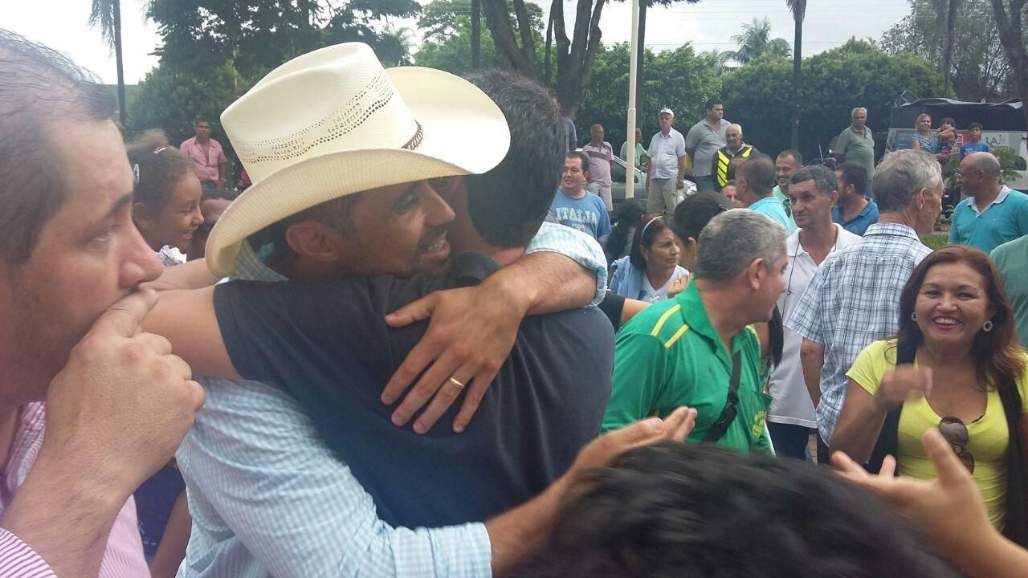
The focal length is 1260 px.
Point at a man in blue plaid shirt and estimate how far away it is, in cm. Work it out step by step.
Position in the image: (866, 282)
Edge pixels: (817, 456), (925, 153)
Apparent size = √((925 - 817)² + (456 - 153)²) = 322 px
Actual size ≈ 87.2 cm
Distance = focal length · actual size / apparent size = 1260 · 87.2 / 322 = 341.2 cm
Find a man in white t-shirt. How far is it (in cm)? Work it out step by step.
Position in the image: (797, 277)
Edge pixels: (784, 453), (818, 165)
Apparent size = √((818 - 784)² + (453 - 165)²) = 290 px
Actual size ≈ 90.2 cm
Distance = focal length · actual size / apparent size = 1260 · 90.2 / 290 = 391.9 cm
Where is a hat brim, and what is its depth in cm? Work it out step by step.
Position in the image: (363, 170)
Edge pixels: (209, 238), (495, 104)
Apparent size = √((495 - 209)² + (238 - 104)²) = 316 px
Actual size ≈ 35.4 cm
Distance = focal length · actual size / apparent size = 1260 · 35.4 / 316 = 141.2 cm
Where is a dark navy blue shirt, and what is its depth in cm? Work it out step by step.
Position in the image: (365, 358)
Edge pixels: (220, 324), (590, 438)
Apparent size = √((590 - 220)² + (438 - 324)²) = 387 px
Actual size ≈ 43.3 cm
Distance = focal length · actual size / apparent size = 1260 · 43.3 / 387 = 141.0 cm
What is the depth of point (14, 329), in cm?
126.8
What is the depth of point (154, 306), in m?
1.36
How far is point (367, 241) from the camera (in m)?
1.44
